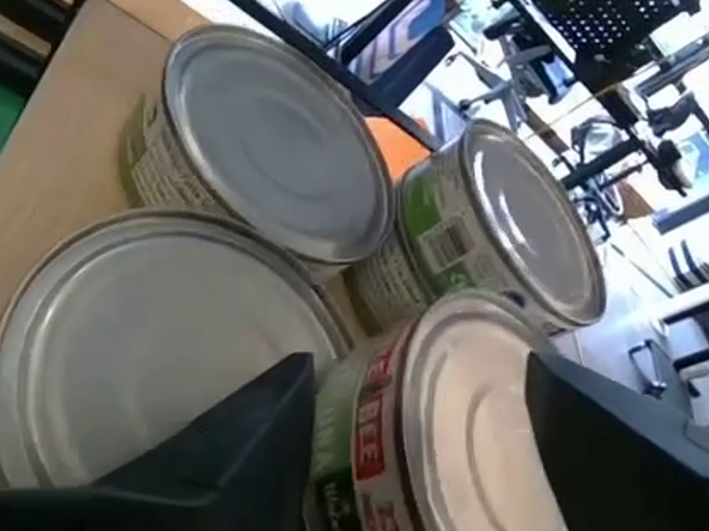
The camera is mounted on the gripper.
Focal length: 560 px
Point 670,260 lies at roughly 4.109m from the camera.
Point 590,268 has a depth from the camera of 0.220m.
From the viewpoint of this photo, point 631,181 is 3.628m away.
